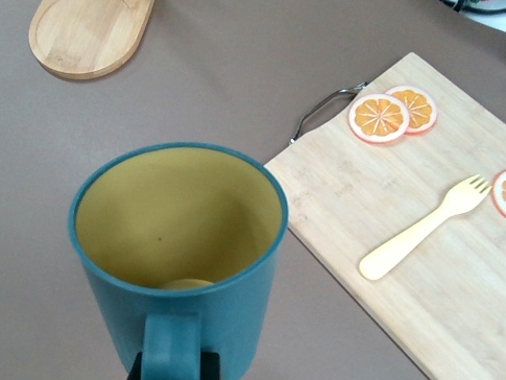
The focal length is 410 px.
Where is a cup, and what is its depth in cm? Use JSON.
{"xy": [179, 223], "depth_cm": 19.9}
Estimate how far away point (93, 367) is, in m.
0.377
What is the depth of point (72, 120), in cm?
45.8
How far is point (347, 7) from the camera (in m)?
0.482
